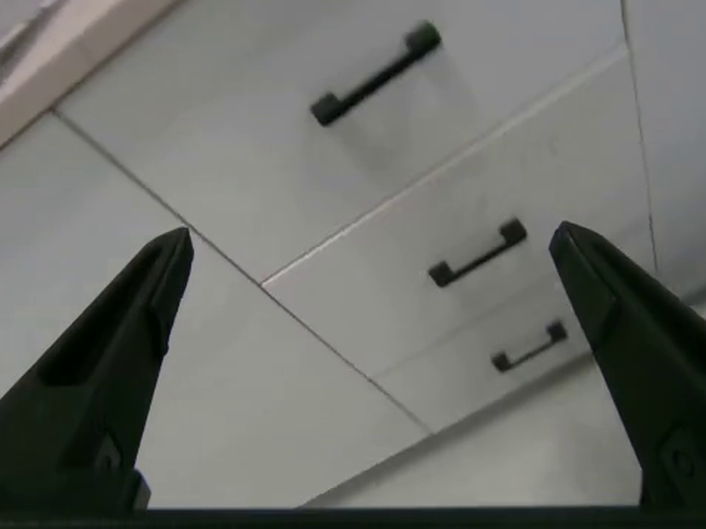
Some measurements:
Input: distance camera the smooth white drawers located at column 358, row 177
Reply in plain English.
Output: The distance from the camera to the smooth white drawers located at column 358, row 177 comes out to 390 mm.
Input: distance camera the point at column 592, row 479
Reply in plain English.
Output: The distance from the camera to the point at column 592, row 479 comes out to 708 mm.
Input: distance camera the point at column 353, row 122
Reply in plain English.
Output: The distance from the camera to the point at column 353, row 122 comes out to 363 mm.
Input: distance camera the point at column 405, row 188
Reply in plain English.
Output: The distance from the camera to the point at column 405, row 188 comes out to 405 mm.
